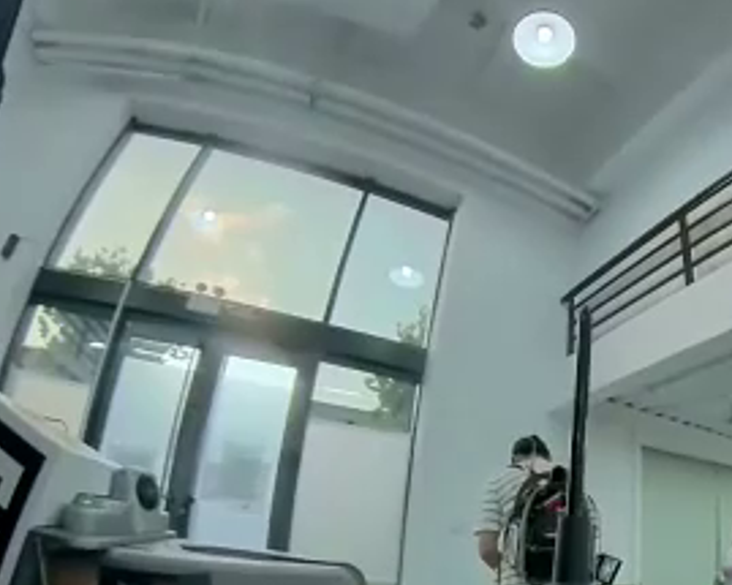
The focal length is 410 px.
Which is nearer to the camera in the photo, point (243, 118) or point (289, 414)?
point (289, 414)

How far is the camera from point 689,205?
8.347ft

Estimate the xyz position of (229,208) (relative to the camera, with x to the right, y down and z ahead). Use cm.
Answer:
(-125.7, -78.7, 423.0)

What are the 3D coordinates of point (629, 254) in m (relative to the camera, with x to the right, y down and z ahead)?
(2.170, -0.463, 3.146)

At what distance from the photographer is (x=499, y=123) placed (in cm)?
453.5

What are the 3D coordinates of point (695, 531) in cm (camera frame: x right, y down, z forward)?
(362.3, 264.9, 308.8)

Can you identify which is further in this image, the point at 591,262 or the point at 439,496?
the point at 591,262

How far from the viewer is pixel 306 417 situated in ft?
11.103

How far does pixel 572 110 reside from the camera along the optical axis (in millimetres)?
4031

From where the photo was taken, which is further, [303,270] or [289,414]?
[303,270]

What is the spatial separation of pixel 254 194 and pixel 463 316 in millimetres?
2306

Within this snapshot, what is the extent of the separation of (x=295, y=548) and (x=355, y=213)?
304.7cm

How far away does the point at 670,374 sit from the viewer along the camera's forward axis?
249.4 cm

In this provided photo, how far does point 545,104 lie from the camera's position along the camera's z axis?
413.5cm

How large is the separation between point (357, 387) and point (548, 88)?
343.3 cm

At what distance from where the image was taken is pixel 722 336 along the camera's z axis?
1.802 metres

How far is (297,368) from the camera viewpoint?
11.748ft

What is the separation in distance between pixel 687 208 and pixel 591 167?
168.3 cm

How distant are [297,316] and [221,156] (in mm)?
1948

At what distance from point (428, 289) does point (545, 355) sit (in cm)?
129.0

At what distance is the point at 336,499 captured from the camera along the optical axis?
3.087 m
